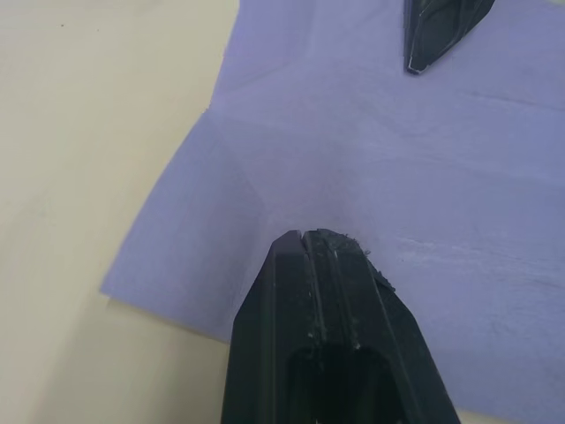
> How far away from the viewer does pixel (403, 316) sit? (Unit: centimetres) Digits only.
6.4
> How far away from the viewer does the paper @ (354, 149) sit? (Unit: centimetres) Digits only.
11.1
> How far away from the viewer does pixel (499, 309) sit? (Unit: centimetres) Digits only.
8.8
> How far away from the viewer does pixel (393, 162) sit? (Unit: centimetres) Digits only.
11.0
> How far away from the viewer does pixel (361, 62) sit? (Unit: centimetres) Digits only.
12.5
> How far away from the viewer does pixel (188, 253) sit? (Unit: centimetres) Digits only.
9.0
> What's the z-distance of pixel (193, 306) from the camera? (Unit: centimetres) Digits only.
8.4
